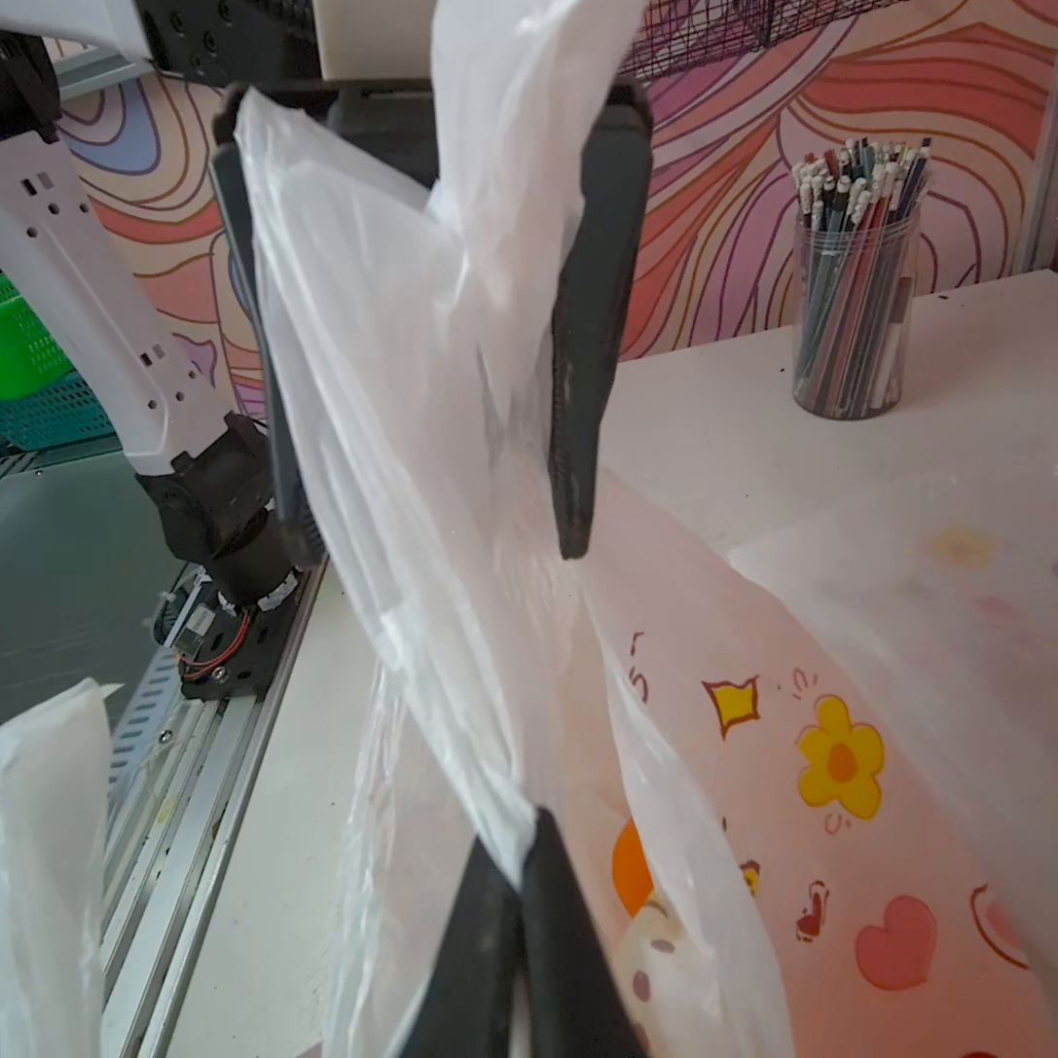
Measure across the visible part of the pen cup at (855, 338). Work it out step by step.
True size ≈ 14.4 cm
Endpoints: (855, 419), (856, 230)
Size in pixels = √((856 - 855)² + (419 - 230)²) = 189 px
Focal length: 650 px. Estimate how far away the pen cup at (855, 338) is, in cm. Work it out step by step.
Depth = focal length · true size / size in pixels = 650 · 14.4 / 189 = 49.5 cm
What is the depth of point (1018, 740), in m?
0.328
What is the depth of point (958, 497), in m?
0.453
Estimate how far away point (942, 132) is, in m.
0.626
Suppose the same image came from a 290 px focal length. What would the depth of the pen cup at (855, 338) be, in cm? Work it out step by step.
Depth = focal length · true size / size in pixels = 290 · 14.4 / 189 = 22.1 cm
